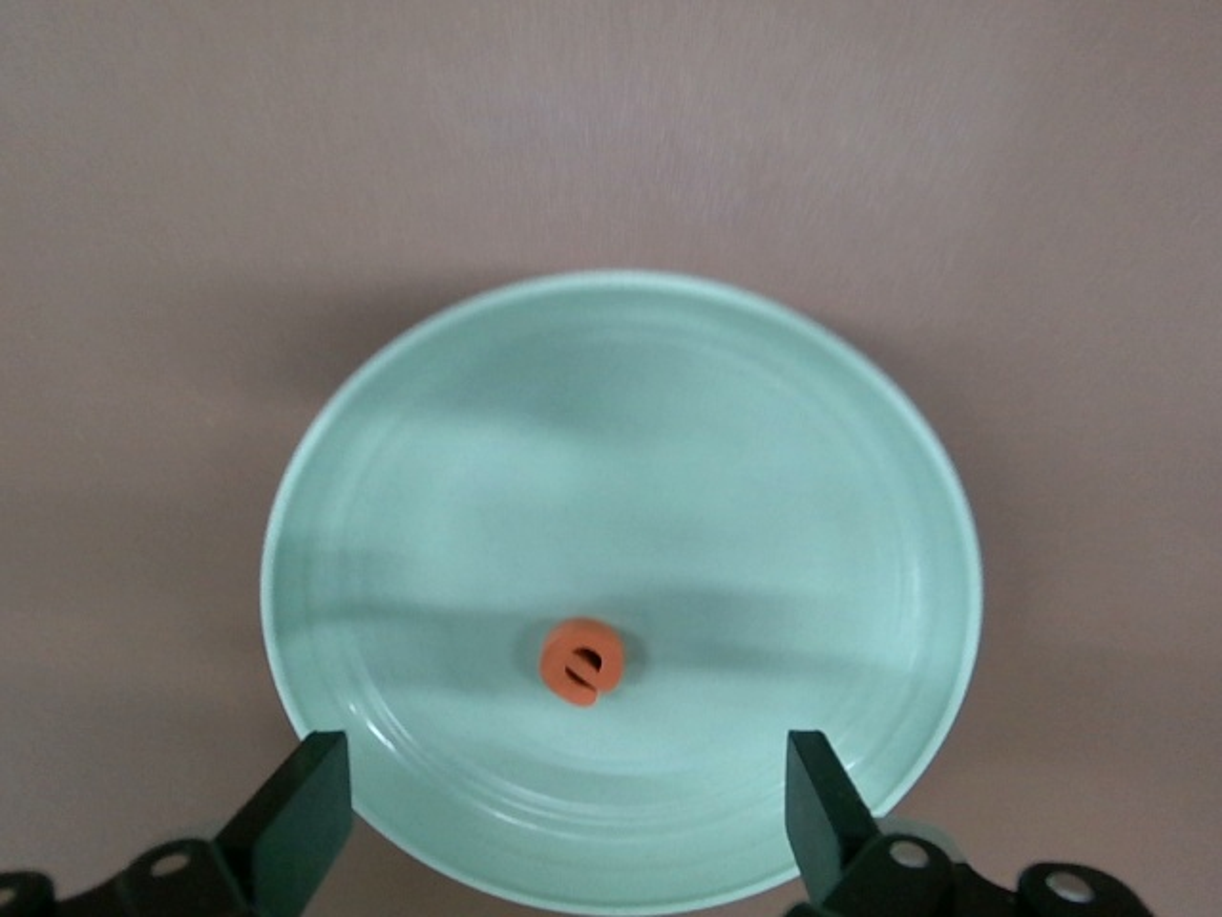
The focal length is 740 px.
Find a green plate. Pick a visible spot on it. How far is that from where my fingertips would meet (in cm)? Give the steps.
Where the fingertips would meet: at (570, 746), depth: about 16.4 cm
Green plate: at (384, 461), depth: about 20.6 cm
Ahead = object depth - fingertip depth = 20.6 - 16.4 = 4.2 cm
Right of the fingertips: about -5.4 cm
Down from the fingertips: about -6.4 cm
Straight-line distance = sqrt(ahead^2 + right^2 + down^2) = sqrt(4.2^2 + (-5.4)^2 + (-6.4)^2) = 9.4 cm
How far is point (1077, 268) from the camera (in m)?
0.200
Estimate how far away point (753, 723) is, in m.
0.236
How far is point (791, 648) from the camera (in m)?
0.229
